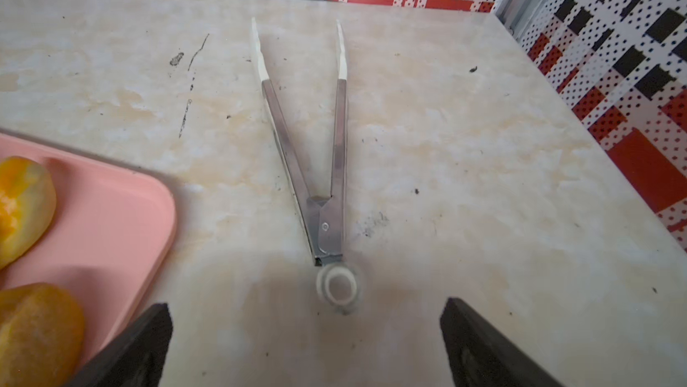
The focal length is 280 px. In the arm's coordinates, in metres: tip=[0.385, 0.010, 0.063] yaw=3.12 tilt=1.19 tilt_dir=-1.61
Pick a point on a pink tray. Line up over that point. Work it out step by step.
Pink tray: at (98, 254)
Going straight down, the gripper lands at: (292, 352)
Offset right in the image ≈ -0.109 m
Offset up in the image ≈ 0.043 m
Image right, in the arm's axes = (cos(yaw), sin(yaw)) = (cos(3.12), sin(3.12)) = (-1.000, 0.022)
Image up, in the arm's axes = (-sin(yaw), cos(yaw)) = (-0.022, -1.000)
Move = offset right × image right + offset up × image up = -0.109 × (-1.000, 0.022) + 0.043 × (-0.022, -1.000) = (0.108, -0.045) m
New position = tip + move = (0.385, 0.010) + (0.108, -0.045) = (0.493, -0.035) m
Length of the move = √(0.108² + (-0.045)²) = 0.117 m
Already lined up (within 0.02 m)? 0.117 ≥ 0.02, so no
